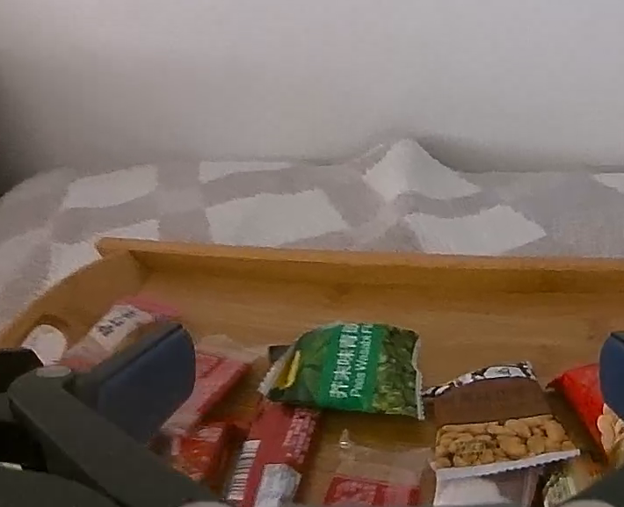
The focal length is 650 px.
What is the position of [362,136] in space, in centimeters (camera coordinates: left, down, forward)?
(-4.2, -9.8, 54.7)

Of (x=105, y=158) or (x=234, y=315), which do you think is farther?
(x=105, y=158)

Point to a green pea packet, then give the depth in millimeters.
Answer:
[355, 369], 284 millimeters

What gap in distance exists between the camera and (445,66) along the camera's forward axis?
1.606ft

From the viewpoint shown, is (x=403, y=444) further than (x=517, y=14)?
No

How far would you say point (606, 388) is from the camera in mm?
124

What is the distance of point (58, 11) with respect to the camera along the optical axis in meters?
0.56

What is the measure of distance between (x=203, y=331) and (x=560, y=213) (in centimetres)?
25.1

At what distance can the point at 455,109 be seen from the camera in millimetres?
508

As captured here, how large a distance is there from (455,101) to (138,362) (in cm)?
44.0

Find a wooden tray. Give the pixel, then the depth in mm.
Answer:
[408,264], 351 mm

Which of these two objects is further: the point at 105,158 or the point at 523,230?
the point at 105,158

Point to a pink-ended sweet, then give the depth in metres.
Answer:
(118, 325), 0.331 metres

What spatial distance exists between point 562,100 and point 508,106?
4.3 centimetres

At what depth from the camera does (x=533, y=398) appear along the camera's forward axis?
0.839 ft

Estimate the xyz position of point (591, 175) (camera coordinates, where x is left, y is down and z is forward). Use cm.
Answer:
(-21.6, -5.8, 47.4)

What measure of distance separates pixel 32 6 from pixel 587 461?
60.1cm

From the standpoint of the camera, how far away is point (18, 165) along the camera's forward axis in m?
0.70

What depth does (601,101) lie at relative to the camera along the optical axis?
46.4 centimetres

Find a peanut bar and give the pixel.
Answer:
(500, 426)

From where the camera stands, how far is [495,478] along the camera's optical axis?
0.755ft
